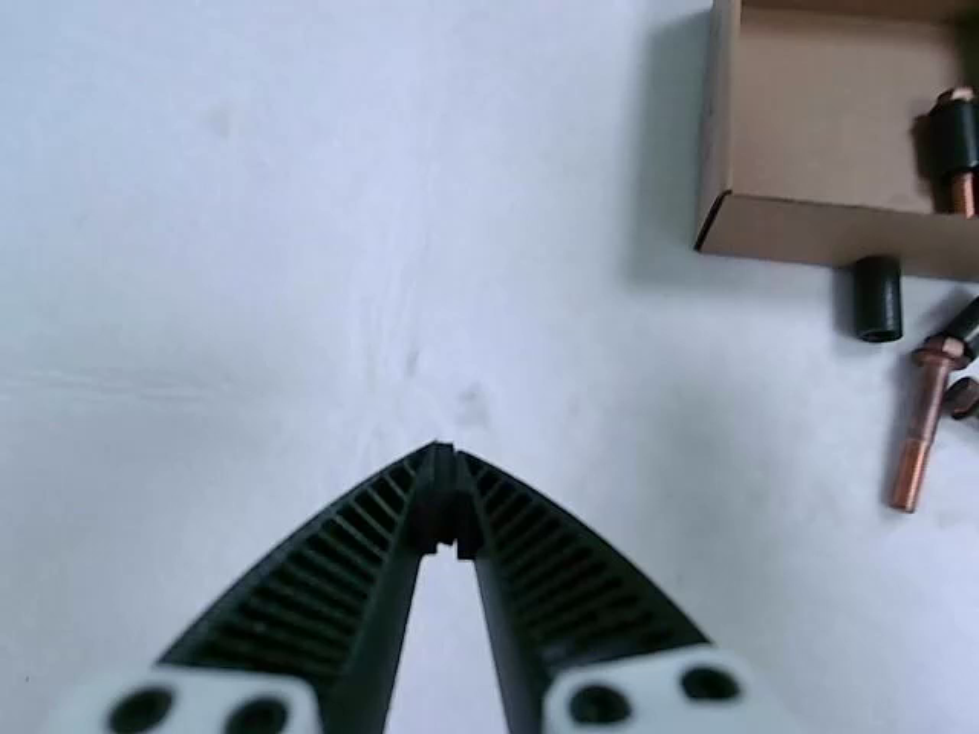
[request] Estimate the actual length of the loose sleeve at [875, 298].
[reply] 0.037 m.
